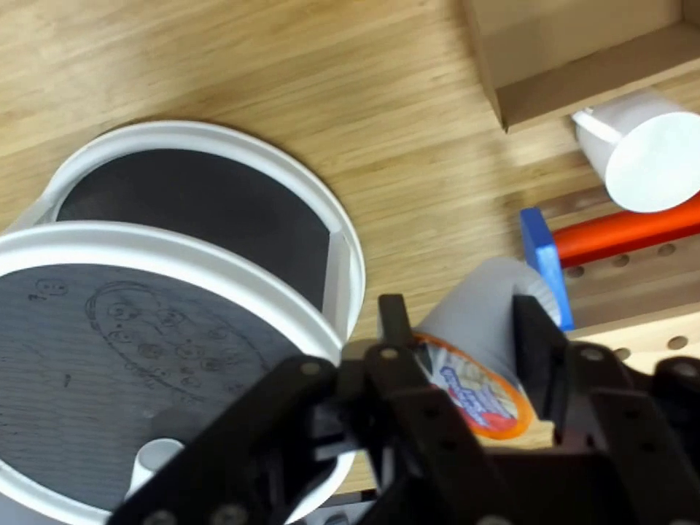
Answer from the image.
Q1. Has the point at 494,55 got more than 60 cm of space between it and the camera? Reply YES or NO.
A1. NO

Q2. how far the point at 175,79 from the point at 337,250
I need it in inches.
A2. 7 in

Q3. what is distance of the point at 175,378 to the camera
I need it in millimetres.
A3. 362 mm

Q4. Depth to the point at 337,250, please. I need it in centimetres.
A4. 43 cm

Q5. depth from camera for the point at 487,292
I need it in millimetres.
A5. 174 mm

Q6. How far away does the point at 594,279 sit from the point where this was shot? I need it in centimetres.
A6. 50 cm

